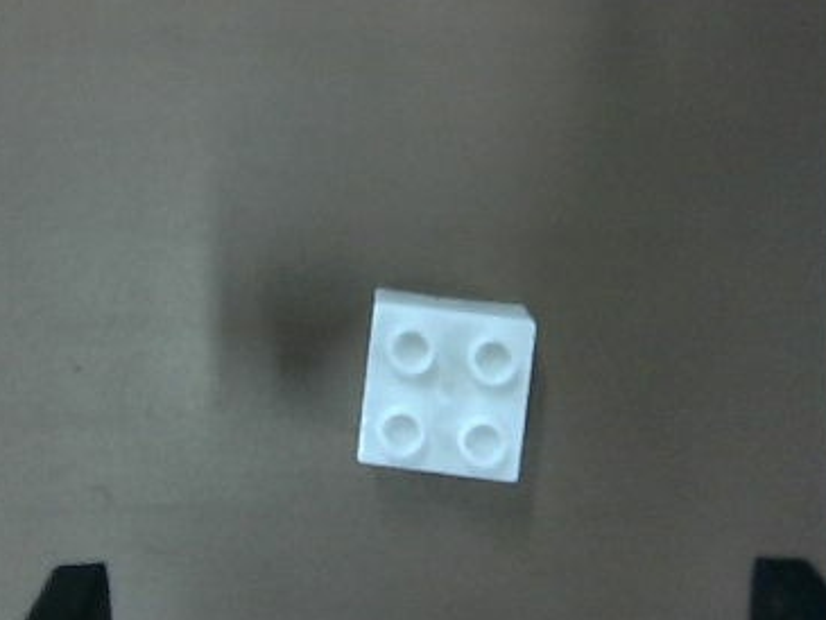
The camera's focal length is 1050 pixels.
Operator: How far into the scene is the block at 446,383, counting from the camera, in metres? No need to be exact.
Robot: 0.20 m
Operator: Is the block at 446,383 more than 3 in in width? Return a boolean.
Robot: false
